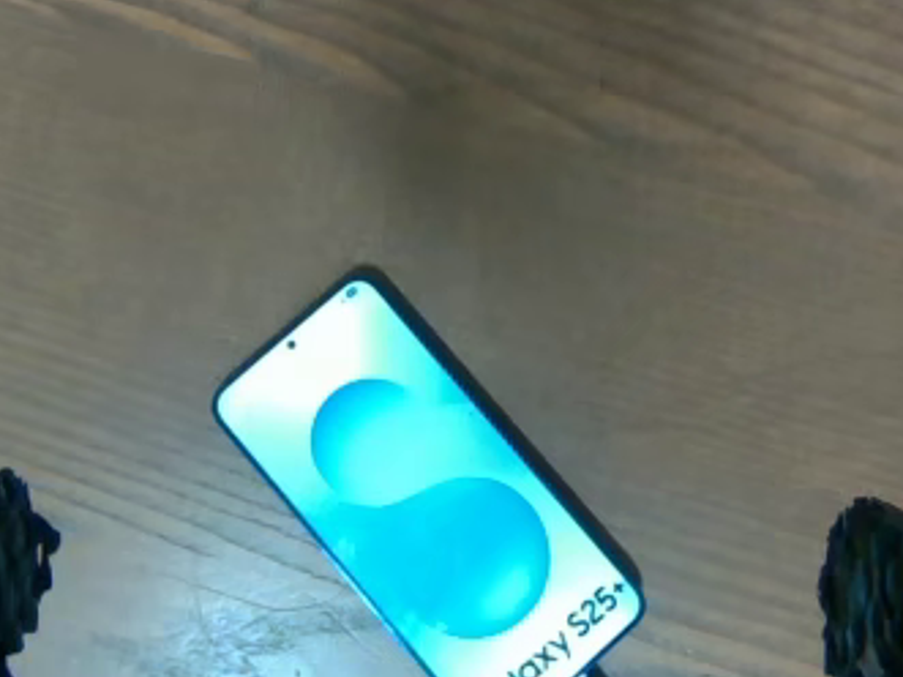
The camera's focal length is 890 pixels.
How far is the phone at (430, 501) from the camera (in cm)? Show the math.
Actual size ≈ 15.7 cm
Edge pixels: (286, 327), (576, 676)
Apparent size = √((576 - 286)² + (676 - 327)²) = 454 px
Depth = focal length × actual size / apparent size = 890 × 15.7 / 454 = 30.8 cm
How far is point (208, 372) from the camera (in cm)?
32.4
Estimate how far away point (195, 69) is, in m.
0.340
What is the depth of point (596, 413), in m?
0.324
